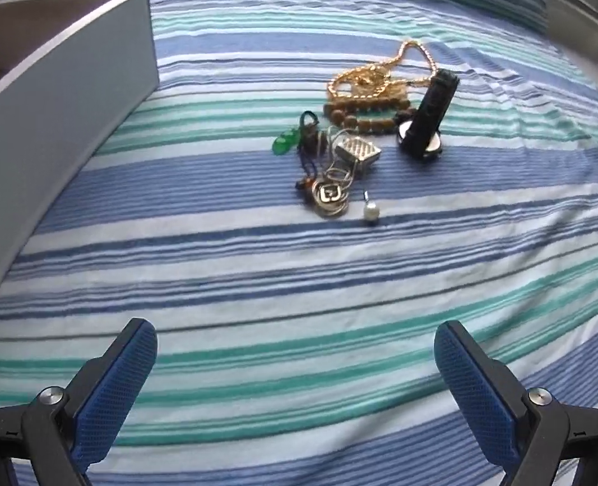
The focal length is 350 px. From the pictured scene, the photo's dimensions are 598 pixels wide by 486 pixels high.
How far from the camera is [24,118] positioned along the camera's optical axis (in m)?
0.146

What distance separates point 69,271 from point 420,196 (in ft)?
0.802

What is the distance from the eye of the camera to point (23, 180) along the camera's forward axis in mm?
164

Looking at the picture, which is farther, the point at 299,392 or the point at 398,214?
the point at 398,214

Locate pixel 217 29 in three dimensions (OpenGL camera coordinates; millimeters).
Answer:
(-96, 249, -340)

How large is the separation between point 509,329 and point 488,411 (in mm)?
152

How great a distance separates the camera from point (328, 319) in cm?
18.8

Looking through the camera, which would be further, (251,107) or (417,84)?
(417,84)

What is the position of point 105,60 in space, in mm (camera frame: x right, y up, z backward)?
(-139, 129, -194)

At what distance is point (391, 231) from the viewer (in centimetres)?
22.3

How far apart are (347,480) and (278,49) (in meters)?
0.377

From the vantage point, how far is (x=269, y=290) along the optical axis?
19.3cm

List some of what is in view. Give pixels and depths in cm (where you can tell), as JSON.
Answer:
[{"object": "long grey open box", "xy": [15, 134], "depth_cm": 14.4}, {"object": "black watch", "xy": [428, 117], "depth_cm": 22.9}, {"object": "pearl", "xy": [370, 213], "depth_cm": 22.1}, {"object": "gold chain", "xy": [372, 78]}, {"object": "green charm", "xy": [282, 143], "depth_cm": 24.8}, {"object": "silver square pendant", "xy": [357, 152], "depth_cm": 23.9}]

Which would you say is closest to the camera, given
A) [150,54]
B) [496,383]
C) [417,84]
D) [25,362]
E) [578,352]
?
[496,383]

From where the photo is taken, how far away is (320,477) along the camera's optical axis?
0.470ft

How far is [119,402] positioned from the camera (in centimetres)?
8.2

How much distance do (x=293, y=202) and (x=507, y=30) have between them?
0.655 m

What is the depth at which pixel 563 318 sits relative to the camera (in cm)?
20.2
